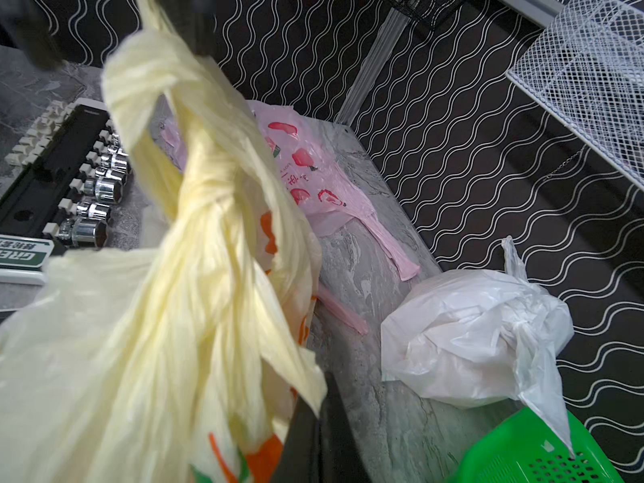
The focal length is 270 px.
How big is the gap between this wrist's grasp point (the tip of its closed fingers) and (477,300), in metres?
0.28

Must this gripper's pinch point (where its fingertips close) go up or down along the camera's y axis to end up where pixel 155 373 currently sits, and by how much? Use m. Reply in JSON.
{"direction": "up", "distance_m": 0.018}

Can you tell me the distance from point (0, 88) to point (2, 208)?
0.21 metres

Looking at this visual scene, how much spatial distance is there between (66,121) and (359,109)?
0.68 metres

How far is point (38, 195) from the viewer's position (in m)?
0.29

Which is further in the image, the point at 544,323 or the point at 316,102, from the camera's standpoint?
the point at 316,102

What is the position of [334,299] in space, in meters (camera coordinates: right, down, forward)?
(0.018, 0.082, 0.414)

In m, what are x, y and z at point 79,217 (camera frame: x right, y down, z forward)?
(-0.271, -0.025, 0.301)

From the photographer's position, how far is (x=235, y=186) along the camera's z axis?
0.09 m

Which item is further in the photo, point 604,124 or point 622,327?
point 622,327

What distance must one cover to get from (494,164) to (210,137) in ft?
1.96

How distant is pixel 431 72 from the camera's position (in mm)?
627

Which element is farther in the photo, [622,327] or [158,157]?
[622,327]

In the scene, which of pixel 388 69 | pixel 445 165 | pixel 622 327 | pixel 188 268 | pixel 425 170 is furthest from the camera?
pixel 388 69

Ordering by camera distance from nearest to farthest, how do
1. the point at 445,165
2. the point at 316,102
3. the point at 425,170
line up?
the point at 445,165
the point at 425,170
the point at 316,102

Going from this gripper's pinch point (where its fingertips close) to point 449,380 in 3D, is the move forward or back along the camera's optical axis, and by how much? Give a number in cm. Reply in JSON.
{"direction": "forward", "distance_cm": 23.9}

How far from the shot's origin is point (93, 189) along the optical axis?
0.32 m

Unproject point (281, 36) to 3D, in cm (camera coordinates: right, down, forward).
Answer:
(-9.1, -43.4, 60.7)

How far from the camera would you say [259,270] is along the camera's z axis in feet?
0.28

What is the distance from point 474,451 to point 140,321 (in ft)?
1.08

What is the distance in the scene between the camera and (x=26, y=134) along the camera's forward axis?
33.7 cm

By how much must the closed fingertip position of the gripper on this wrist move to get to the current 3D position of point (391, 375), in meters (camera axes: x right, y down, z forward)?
(0.089, 0.113, 0.257)

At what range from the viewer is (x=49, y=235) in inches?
10.81

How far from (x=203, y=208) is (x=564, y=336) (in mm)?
445

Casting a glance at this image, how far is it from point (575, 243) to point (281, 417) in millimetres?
563

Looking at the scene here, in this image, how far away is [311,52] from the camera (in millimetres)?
663

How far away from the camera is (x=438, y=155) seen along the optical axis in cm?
62.6
